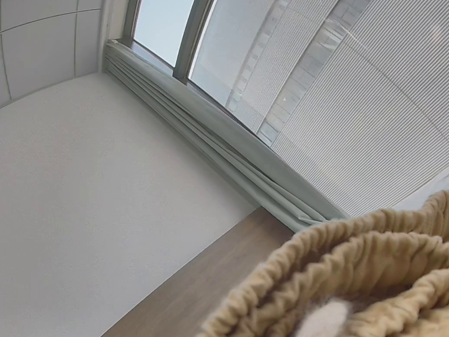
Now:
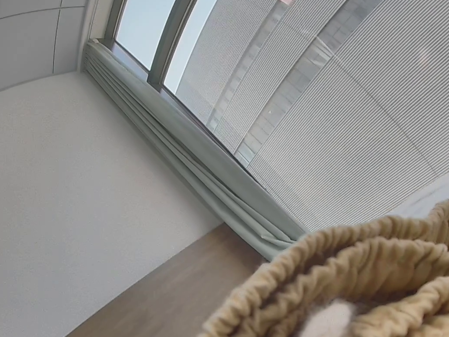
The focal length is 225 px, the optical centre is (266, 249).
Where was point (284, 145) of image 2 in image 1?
[314, 130]
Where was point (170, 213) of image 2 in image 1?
[208, 201]
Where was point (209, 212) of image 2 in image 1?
[245, 197]
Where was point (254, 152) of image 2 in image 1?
[285, 138]
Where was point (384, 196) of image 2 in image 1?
[413, 174]
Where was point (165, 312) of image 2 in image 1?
[213, 293]
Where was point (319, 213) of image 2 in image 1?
[352, 194]
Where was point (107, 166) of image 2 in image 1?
[142, 160]
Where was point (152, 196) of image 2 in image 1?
[189, 185]
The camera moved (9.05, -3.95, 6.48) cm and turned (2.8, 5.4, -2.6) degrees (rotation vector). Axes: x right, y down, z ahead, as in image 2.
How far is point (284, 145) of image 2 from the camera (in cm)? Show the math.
In image 1: (314, 130)
Lens distortion: too large to triangulate
Depth: about 110.7 cm
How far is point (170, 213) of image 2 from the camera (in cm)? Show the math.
In image 1: (208, 201)
Lens distortion: too large to triangulate
Depth: about 122.7 cm
